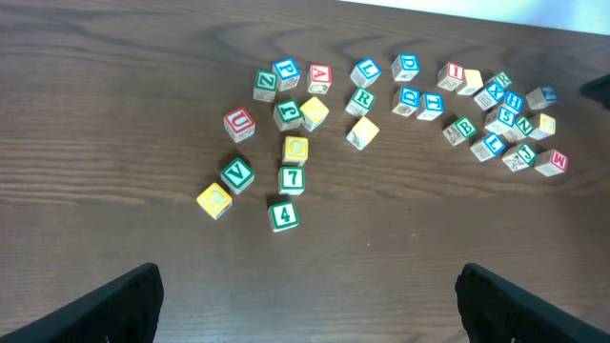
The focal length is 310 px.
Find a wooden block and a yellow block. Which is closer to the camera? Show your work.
Wooden block: pixel (214, 200), depth ≈ 36.3 cm
Yellow block: pixel (315, 110), depth ≈ 42.6 cm
Compare the depths: 36.3 < 42.6
Closer to the camera: wooden block
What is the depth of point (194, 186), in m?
0.39
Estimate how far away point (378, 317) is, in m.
0.39
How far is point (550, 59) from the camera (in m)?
0.61
